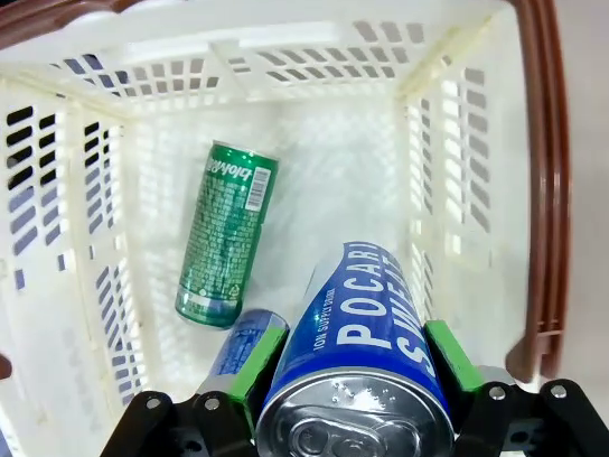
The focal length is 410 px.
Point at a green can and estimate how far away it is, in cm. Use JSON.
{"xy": [237, 183], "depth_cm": 26.3}
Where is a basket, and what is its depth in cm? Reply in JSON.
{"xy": [396, 76], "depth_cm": 25.4}
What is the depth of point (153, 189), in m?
0.304
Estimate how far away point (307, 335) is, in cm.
11.8
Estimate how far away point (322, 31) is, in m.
0.165
